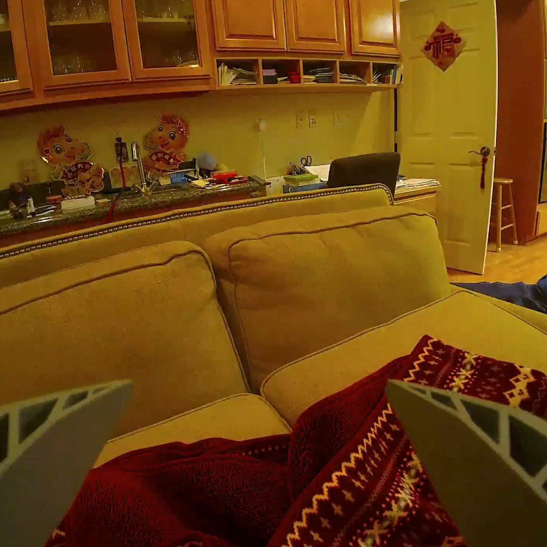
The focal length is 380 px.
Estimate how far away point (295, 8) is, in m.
1.950
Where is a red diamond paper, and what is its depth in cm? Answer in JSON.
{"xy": [445, 43], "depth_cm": 238.2}
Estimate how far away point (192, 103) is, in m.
2.128
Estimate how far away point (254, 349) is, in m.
0.769
